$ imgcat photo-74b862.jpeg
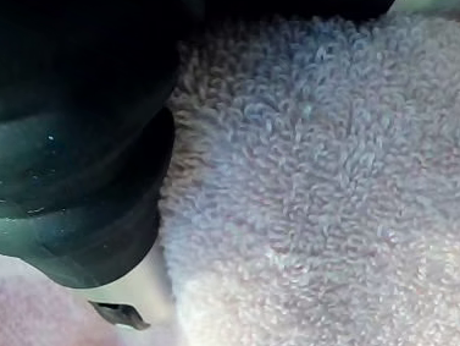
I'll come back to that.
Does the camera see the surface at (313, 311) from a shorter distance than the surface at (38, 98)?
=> No
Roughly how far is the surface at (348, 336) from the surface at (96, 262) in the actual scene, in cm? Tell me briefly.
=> Best guess: 5.6 cm.
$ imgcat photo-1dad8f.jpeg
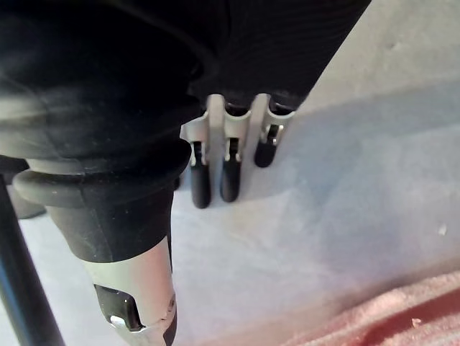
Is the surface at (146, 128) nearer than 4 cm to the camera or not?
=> No
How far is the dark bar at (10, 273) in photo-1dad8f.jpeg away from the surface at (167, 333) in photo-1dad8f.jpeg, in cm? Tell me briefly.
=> Looks like 6.1 cm.
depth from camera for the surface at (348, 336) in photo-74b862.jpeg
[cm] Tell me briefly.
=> The depth is 8.0 cm.
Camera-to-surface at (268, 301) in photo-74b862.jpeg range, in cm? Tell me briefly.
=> I'd say 7.6 cm.
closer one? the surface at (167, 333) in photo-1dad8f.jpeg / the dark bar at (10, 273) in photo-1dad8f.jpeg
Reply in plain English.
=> The dark bar at (10, 273) in photo-1dad8f.jpeg, by the look of it.
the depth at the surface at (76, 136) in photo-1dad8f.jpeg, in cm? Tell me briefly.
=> 4.7 cm, roughly.
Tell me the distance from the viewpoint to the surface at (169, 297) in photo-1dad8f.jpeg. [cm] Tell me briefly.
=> 8.1 cm from the camera.
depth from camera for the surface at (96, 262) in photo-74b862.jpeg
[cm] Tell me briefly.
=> 6.5 cm from the camera.
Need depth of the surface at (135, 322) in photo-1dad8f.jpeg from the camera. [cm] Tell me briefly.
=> Estimated at 7.5 cm.
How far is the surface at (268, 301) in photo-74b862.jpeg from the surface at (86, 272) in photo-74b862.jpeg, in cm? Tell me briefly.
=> I get 3.7 cm.
